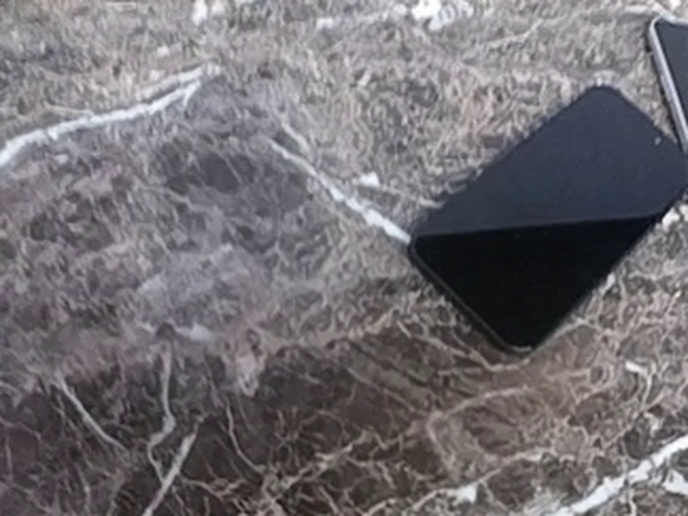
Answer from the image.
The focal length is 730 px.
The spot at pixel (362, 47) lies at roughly 35 cm from the camera.
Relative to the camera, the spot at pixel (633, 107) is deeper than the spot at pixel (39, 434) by 8 cm.
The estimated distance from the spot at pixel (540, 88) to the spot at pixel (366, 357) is 17 cm.
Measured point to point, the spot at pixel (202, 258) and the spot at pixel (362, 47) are 13 cm apart.
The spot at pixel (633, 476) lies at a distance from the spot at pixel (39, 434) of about 24 cm.
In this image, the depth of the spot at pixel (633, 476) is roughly 27 cm.
